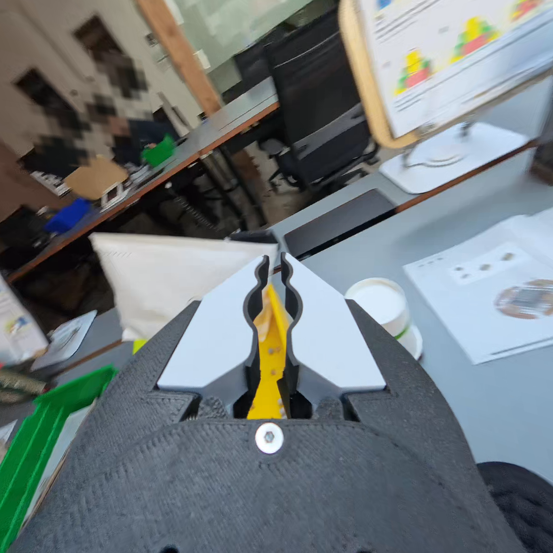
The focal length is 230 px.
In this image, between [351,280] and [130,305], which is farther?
[351,280]

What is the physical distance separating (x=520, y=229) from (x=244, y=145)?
1.48 meters

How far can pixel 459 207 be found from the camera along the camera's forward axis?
429mm

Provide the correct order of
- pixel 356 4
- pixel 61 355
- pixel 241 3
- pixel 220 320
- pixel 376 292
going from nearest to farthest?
pixel 220 320
pixel 376 292
pixel 356 4
pixel 61 355
pixel 241 3

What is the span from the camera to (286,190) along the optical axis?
7.279 feet

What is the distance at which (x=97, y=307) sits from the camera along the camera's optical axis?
229.9 centimetres

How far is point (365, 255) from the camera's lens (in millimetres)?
458

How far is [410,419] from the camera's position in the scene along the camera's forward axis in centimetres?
5.7

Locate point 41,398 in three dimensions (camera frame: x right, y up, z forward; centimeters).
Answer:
(-46.7, -24.3, 46.2)

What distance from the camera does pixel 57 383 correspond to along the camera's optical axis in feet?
2.09

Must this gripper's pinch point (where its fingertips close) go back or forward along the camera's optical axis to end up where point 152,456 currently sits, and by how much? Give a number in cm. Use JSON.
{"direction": "back", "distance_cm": 10.5}

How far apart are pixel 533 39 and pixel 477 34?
8.5 cm

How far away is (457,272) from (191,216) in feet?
8.76

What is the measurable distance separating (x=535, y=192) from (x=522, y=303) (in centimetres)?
21.9

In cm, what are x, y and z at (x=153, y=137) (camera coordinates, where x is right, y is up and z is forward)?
(-90.5, 102.4, 171.3)

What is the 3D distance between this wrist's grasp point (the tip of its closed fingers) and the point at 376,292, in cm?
16.5

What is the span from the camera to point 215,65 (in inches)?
123.36

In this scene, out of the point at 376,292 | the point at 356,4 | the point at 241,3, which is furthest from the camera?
the point at 241,3

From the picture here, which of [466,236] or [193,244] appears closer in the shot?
[193,244]

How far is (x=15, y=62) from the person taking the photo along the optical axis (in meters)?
2.97

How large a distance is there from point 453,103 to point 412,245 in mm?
228

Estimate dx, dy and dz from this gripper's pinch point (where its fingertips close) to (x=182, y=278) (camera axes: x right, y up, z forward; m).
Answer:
(-0.141, -0.018, 0.196)

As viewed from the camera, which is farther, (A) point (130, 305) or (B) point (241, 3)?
(B) point (241, 3)

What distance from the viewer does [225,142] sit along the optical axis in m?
1.46

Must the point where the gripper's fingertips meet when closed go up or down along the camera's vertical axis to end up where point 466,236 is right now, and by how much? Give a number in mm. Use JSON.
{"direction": "up", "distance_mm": 54}

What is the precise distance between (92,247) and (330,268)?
7.086 ft

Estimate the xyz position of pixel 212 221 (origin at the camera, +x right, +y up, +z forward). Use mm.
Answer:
(-627, 540, 2272)
